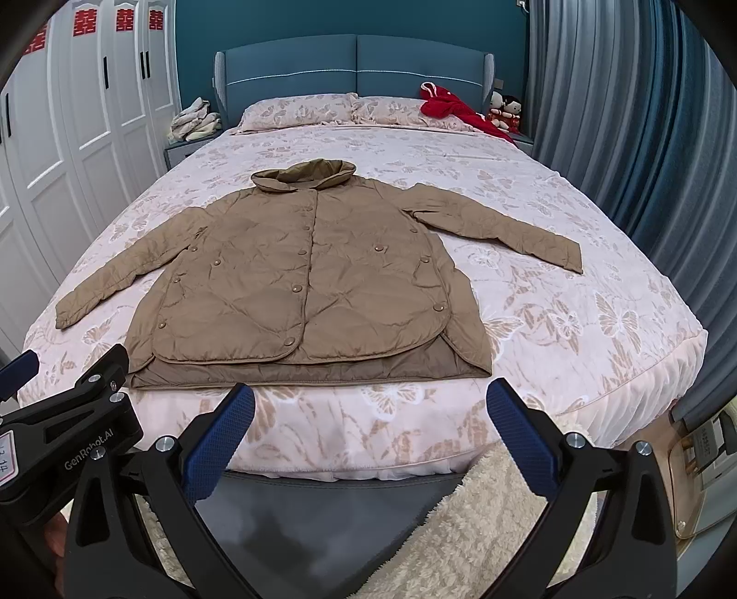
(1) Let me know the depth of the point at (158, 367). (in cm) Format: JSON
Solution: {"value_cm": 29.3}
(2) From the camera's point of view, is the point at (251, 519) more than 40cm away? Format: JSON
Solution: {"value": false}
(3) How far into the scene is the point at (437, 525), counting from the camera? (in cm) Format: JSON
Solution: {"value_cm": 22.1}
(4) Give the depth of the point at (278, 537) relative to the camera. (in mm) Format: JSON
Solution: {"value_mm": 226}
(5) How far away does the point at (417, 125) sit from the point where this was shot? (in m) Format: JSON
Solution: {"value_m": 1.499}
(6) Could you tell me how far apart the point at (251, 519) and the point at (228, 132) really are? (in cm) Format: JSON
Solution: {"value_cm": 191.4}
